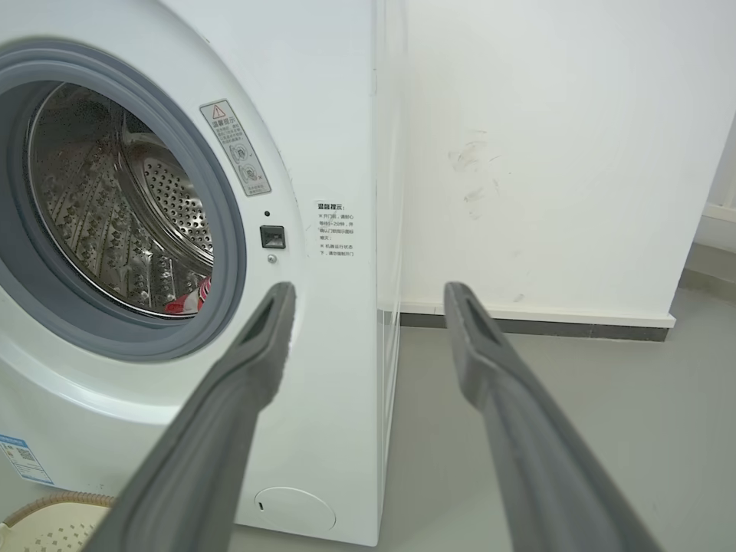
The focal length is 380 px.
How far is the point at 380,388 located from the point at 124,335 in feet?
1.072

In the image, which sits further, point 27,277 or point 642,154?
point 642,154

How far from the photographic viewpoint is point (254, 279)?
1.236 ft

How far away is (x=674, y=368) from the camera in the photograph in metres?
0.880

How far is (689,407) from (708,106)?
62.6 cm

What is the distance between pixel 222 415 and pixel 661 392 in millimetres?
1027

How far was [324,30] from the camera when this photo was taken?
10.06 inches

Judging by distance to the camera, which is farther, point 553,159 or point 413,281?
point 413,281

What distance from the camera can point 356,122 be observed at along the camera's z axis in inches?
11.00

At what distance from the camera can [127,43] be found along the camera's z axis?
292 millimetres

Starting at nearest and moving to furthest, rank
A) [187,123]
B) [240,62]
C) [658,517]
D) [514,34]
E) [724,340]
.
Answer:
[240,62] → [187,123] → [658,517] → [514,34] → [724,340]

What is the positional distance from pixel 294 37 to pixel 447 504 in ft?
2.192

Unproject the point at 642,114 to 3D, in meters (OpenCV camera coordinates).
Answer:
(0.573, -0.338, 0.772)

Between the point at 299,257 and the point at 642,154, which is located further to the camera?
the point at 642,154

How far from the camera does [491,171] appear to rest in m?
0.865

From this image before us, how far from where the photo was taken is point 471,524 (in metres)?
0.579

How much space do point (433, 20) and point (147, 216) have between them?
2.323 feet

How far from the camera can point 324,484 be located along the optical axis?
47.9 centimetres

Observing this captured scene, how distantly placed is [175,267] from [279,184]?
513 millimetres

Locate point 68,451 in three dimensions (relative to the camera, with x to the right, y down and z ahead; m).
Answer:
(-0.444, 0.261, 0.537)

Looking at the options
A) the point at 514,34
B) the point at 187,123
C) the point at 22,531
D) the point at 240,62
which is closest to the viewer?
the point at 240,62

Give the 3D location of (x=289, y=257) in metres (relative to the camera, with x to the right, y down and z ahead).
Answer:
(-0.075, -0.017, 0.357)

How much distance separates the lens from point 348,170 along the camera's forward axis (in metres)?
0.296
